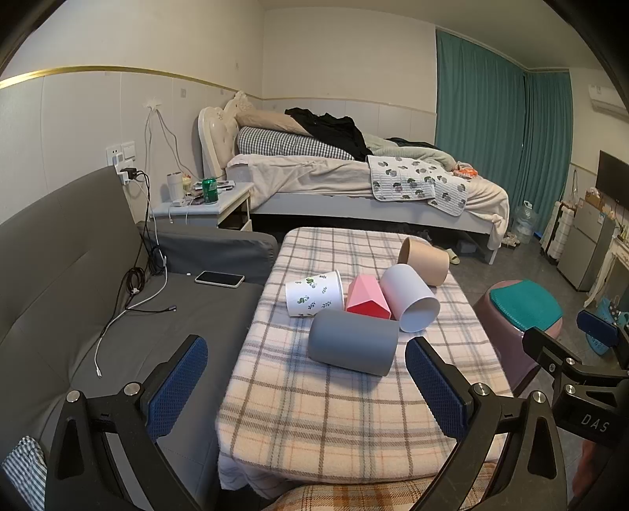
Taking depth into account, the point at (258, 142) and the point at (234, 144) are 18 centimeters apart.
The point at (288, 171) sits 135 centimeters from the camera.
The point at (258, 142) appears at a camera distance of 145 centimeters.
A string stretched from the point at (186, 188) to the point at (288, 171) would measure 59 centimeters.
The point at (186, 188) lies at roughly 112 centimeters from the camera.
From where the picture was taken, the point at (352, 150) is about 142 centimeters away.
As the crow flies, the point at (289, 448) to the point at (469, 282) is 155 centimeters.
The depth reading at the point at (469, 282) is 130 centimeters.
